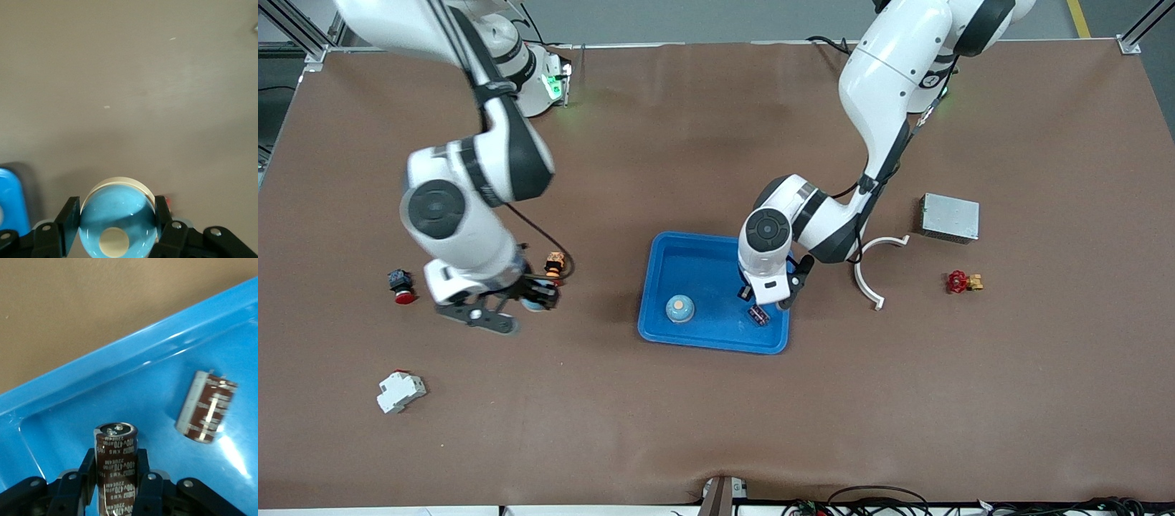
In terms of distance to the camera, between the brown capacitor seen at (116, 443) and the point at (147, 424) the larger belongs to the point at (147, 424).
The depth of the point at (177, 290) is 15.4 centimetres.
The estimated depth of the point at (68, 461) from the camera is 18.1 centimetres.
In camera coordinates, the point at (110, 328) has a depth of 16.3 centimetres.
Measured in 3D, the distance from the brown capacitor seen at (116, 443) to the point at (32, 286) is 13.6 centimetres.
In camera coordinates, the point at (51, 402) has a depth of 16.8 centimetres.
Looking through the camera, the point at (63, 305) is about 16.3 centimetres away.
